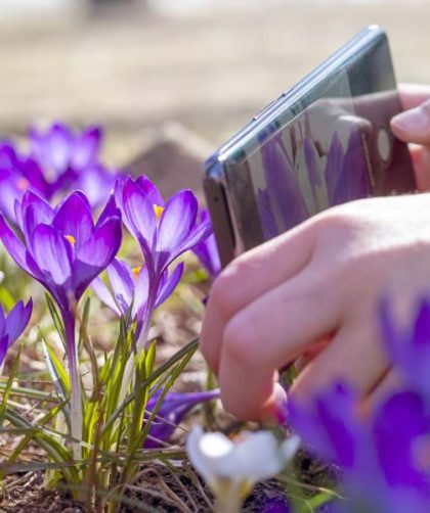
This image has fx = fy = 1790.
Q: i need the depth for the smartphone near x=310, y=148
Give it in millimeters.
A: About 949mm
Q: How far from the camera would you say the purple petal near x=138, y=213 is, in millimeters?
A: About 887mm
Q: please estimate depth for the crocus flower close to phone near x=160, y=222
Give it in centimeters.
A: About 89.0cm
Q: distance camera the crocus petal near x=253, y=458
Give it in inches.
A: About 26.4in
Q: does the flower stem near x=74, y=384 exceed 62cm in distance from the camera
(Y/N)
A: Y
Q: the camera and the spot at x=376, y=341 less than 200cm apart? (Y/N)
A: Y
